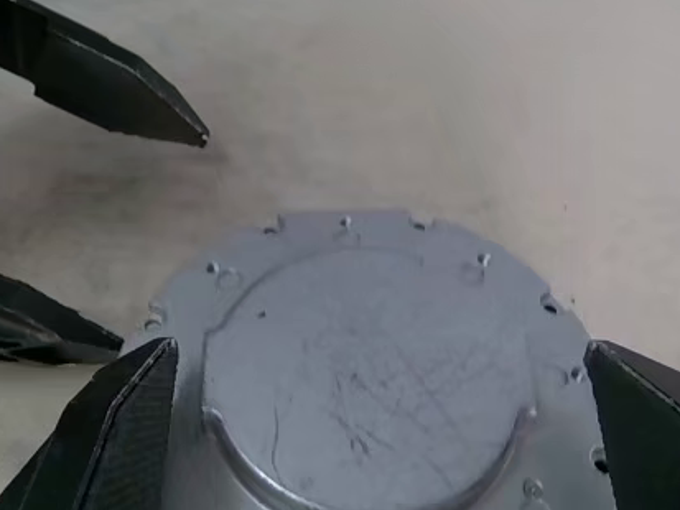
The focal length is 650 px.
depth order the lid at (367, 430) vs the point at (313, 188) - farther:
the point at (313, 188)
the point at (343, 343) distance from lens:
0.11m
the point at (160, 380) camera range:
0.10m
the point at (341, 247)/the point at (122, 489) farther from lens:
the point at (341, 247)
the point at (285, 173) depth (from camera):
0.19m
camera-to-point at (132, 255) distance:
0.17m
